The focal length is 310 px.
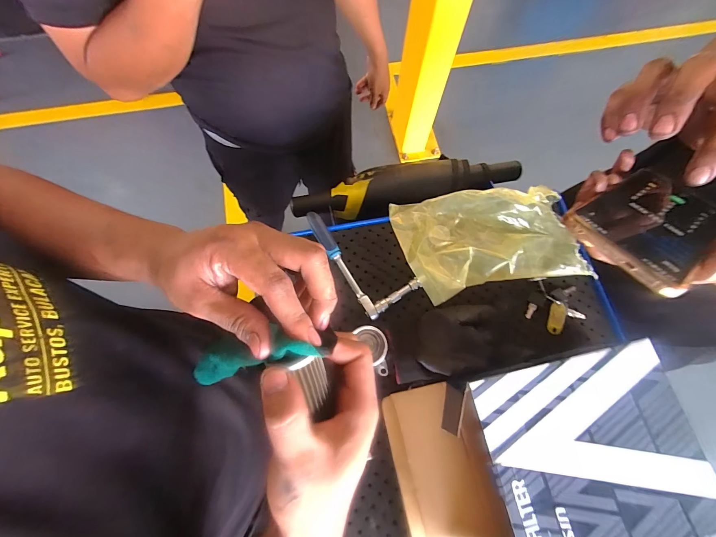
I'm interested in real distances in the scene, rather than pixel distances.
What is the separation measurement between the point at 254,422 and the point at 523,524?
293 millimetres

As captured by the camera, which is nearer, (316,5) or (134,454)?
(134,454)

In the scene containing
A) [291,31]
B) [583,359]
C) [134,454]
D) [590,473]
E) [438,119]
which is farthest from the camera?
[438,119]

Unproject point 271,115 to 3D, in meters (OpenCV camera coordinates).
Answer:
(-0.153, -0.270, 0.548)

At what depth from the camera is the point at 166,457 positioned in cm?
24.4

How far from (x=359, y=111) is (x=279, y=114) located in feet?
4.450

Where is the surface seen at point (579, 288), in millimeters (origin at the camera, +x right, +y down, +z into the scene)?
(329, 29, 461)

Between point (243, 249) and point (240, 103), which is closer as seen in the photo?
point (243, 249)

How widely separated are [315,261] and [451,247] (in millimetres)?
311

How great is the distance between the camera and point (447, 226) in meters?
0.479

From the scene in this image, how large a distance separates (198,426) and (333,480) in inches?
6.39

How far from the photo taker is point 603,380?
34.9 centimetres

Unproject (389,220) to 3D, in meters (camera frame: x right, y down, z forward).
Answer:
(0.051, -0.076, 0.491)

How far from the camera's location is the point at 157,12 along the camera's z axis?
39.0cm

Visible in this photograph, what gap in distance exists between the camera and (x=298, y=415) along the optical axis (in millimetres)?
174

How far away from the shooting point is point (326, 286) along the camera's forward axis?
8.07 inches

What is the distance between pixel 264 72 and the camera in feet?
1.619

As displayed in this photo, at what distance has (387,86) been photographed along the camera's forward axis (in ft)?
2.732

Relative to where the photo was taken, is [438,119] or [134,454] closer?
[134,454]

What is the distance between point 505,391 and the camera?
0.343 meters

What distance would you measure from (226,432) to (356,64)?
0.859m

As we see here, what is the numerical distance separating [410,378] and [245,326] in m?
0.289

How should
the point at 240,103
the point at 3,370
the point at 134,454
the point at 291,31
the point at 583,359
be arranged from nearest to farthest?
the point at 3,370 < the point at 134,454 < the point at 583,359 < the point at 291,31 < the point at 240,103
